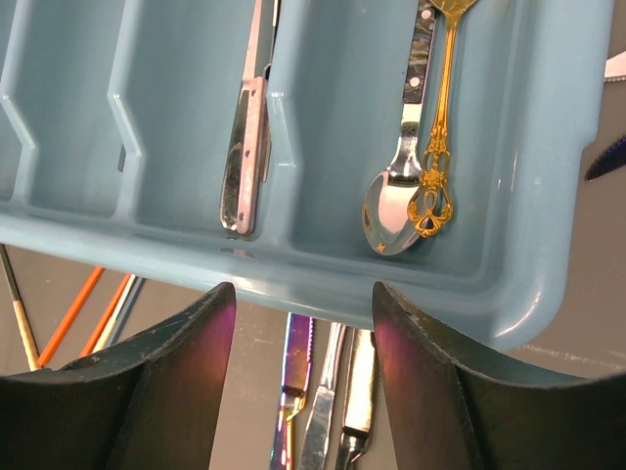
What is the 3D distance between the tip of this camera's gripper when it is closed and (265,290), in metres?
0.033

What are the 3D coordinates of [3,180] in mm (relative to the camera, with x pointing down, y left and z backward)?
(-56, 303, -370)

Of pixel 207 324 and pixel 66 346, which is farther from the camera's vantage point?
pixel 66 346

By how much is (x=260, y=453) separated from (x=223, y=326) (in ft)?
0.609

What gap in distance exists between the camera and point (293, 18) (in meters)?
0.203

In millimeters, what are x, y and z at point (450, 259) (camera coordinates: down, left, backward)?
(12, -79, -221)

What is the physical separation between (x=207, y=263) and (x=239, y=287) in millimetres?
22

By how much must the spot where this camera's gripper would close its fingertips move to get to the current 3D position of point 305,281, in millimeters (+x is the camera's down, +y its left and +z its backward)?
(-1, 0, -22)

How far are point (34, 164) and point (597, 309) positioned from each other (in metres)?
0.410

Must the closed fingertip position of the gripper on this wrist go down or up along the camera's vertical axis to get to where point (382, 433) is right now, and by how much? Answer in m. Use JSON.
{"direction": "down", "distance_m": 0.102}

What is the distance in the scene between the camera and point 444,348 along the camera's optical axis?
3.34 inches

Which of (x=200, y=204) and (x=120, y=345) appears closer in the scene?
(x=120, y=345)

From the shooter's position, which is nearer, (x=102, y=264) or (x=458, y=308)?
(x=458, y=308)

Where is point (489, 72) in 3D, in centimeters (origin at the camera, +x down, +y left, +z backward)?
(-9.5, -10.1, -21.7)

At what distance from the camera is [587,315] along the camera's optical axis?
0.206 m

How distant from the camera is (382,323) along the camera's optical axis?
130 mm

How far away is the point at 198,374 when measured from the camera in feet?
0.322

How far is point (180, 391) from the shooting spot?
86 millimetres

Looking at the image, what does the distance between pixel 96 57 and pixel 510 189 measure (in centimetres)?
35.8

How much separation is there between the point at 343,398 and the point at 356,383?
13 mm

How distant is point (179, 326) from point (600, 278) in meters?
0.219

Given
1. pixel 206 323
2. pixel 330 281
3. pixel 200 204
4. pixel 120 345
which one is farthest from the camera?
pixel 200 204

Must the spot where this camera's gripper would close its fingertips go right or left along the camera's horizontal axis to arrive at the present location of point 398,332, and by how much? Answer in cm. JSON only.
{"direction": "right", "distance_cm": 2.8}

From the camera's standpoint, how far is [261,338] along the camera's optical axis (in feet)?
0.906

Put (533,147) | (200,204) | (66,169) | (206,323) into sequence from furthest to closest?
1. (66,169)
2. (200,204)
3. (533,147)
4. (206,323)

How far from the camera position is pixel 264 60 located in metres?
0.287

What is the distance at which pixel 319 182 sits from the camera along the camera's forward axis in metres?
0.232
